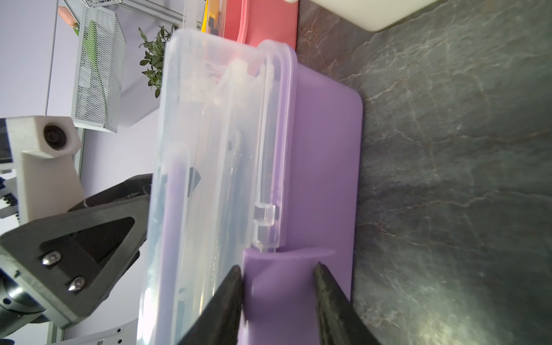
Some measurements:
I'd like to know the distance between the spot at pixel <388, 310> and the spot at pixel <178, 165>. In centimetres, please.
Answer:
14.1 cm
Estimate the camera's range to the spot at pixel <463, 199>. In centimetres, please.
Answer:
9.0 cm
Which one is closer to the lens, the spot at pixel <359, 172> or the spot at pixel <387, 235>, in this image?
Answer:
The spot at pixel <387, 235>
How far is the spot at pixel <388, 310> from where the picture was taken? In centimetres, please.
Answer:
11.6 cm
